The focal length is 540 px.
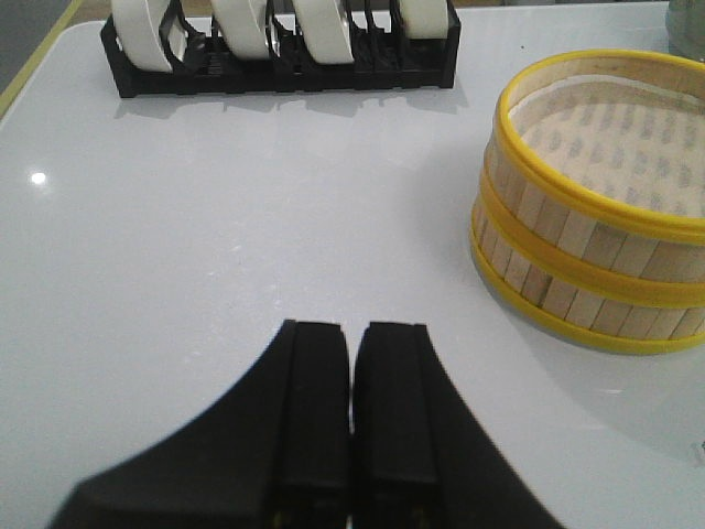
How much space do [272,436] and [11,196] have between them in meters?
0.556

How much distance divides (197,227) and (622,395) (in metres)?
0.368

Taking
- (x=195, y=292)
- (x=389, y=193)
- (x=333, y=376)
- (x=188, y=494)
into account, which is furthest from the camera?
(x=389, y=193)

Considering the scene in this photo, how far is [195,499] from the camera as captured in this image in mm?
63

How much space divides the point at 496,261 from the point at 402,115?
0.863ft

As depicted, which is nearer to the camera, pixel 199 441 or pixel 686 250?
pixel 199 441

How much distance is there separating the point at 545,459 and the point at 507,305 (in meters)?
0.122

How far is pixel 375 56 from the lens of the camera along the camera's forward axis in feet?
2.197

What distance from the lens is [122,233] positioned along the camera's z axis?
1.605ft

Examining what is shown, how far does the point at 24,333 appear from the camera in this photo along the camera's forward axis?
0.412 metres

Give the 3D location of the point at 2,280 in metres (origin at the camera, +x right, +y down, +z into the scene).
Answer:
(-0.289, 0.033, 0.449)

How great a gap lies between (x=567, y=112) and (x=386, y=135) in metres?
0.204

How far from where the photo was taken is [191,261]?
464 mm

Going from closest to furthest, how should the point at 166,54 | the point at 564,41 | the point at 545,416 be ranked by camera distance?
the point at 545,416 → the point at 166,54 → the point at 564,41

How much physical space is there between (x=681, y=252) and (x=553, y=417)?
0.133 metres

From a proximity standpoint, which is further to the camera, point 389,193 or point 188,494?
point 389,193

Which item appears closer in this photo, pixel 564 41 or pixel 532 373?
pixel 532 373

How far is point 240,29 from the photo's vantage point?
62.0 centimetres

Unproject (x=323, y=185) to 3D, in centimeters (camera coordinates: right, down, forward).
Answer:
(-3.0, -5.4, 53.8)

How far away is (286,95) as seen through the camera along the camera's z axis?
2.161 feet

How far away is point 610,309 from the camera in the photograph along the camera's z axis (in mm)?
372

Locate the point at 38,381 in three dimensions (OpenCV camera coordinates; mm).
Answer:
(-222, 100, 384)

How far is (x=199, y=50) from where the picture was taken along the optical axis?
688 millimetres
